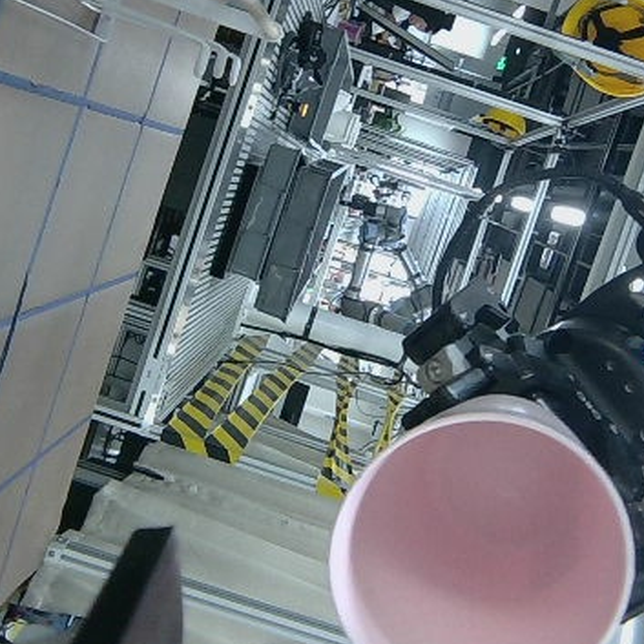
Query: TCP to the pink cup, side/vertical/depth components? A rough figure will do.
Result: 21 millimeters to the right; 51 millimeters down; 95 millimeters forward
